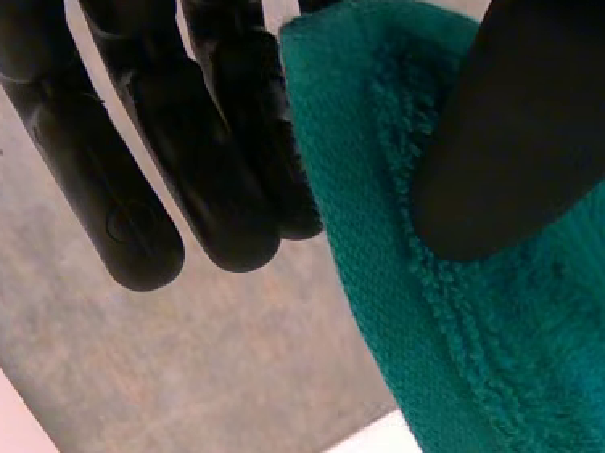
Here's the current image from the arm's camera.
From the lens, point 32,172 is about 0.652 meters away.
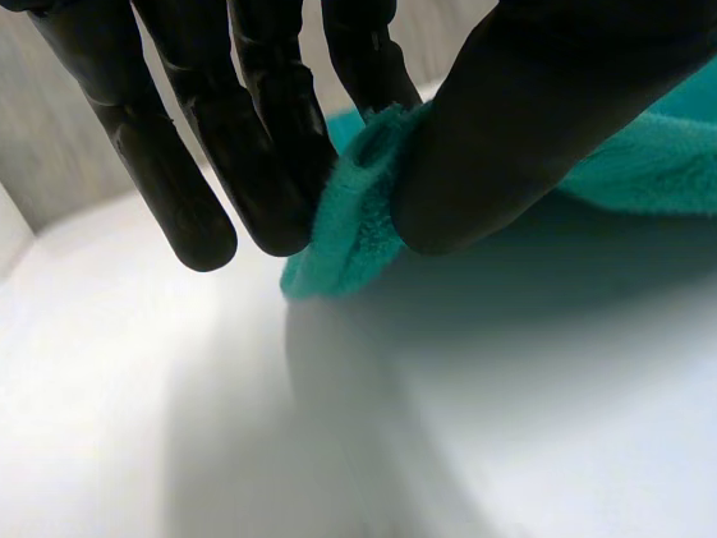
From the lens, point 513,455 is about 0.171 meters away.
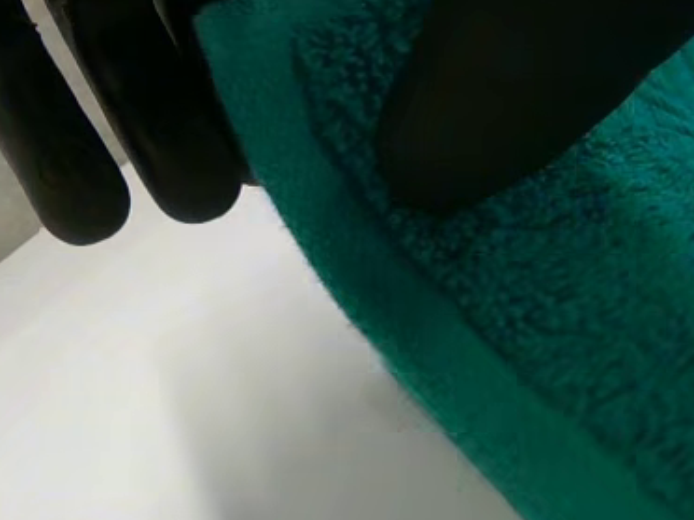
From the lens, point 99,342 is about 0.351 meters away.
